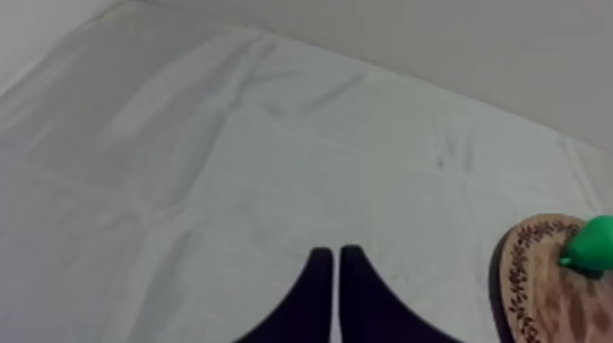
- Looking at this photo, what's the depth of pixel 170,142?
1: 16.5 inches 2: 34.5 inches
- 1
- So how far away from us is pixel 579,178 in this picture?
1: 21.5 inches 2: 10.3 inches
- 1
- What's the 3D distance pixel 579,178 to pixel 433,53?
1: 7.3 inches 2: 3.0 inches 3: 4.7 inches 4: 11.4 inches
- 4
- Check whether the distance from the camera to pixel 117,105 is below 9.1 inches.
1: Yes 2: No
- 2
- How far from the camera would you say pixel 422,189 is?
1: 4.1 inches 2: 36.0 inches 3: 17.5 inches 4: 8.5 inches
- 3
- Tell me how far it is between pixel 408,204 and pixel 170,142.
1: 9.6 inches 2: 5.8 inches
- 1
